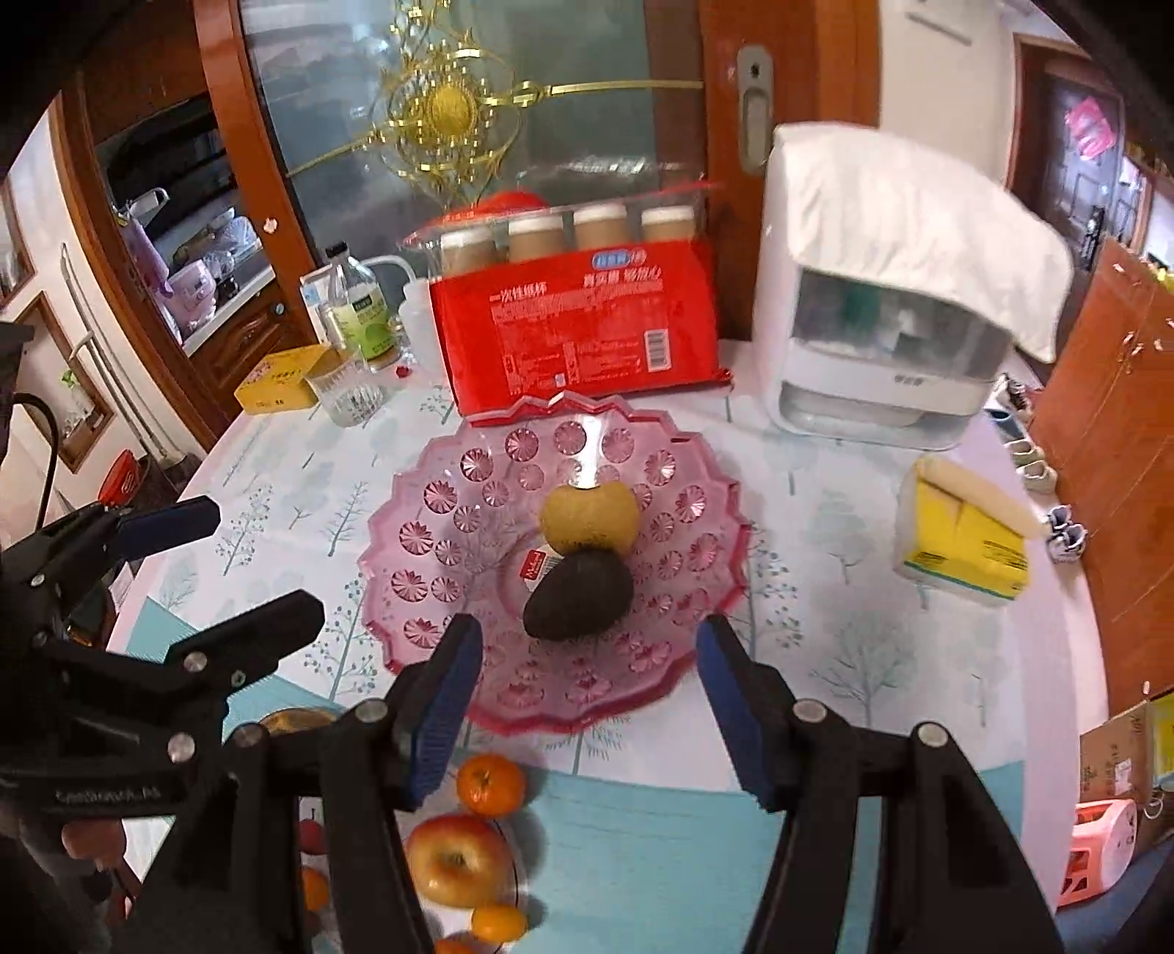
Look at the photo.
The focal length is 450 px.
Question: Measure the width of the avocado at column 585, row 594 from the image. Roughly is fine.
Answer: Around 0.05 m.

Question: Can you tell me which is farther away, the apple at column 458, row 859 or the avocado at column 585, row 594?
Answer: The avocado.

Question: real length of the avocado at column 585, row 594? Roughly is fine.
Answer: Around 0.08 m.

